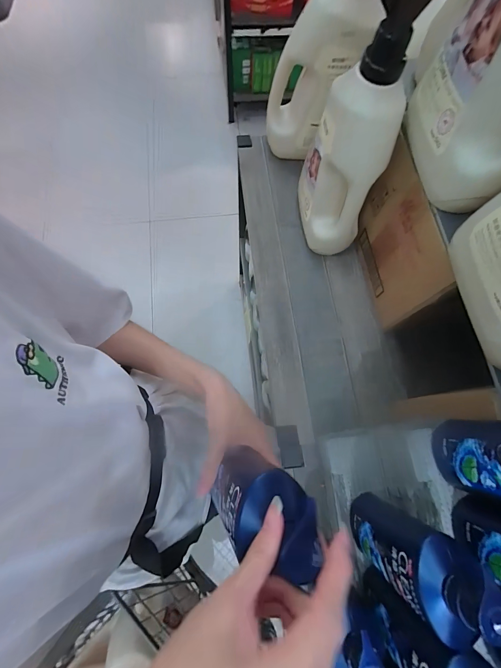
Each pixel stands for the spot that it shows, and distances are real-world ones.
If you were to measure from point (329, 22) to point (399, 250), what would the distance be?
1.345ft

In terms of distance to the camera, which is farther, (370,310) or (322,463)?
(370,310)

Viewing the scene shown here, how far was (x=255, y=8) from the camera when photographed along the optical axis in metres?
1.35

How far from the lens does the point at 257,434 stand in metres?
0.36

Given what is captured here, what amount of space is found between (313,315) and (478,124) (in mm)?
387

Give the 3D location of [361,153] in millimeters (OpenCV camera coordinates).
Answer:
(171, -279, 445)

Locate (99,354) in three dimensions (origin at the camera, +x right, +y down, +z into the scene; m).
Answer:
(-0.157, 0.022, 0.299)

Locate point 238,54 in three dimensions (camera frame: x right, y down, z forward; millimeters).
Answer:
(-65, -1462, 1506)

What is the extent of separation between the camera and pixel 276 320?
64.5cm

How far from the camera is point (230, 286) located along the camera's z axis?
66.63 inches

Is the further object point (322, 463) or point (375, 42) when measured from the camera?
point (322, 463)

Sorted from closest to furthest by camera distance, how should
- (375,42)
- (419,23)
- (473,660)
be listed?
(473,660)
(375,42)
(419,23)

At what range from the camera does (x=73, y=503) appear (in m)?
0.23

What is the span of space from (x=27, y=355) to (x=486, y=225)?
475 mm

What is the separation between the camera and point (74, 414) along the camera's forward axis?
23.3 cm

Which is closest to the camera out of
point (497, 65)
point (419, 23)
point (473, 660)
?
point (473, 660)

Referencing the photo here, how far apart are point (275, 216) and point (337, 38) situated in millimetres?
322

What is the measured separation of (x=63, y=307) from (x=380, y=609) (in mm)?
516

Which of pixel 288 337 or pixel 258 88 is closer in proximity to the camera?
pixel 288 337

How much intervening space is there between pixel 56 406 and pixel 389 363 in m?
0.58

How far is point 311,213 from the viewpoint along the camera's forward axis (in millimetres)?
618

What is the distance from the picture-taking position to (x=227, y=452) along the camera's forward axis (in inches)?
13.94

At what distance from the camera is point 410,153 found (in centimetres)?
45.9
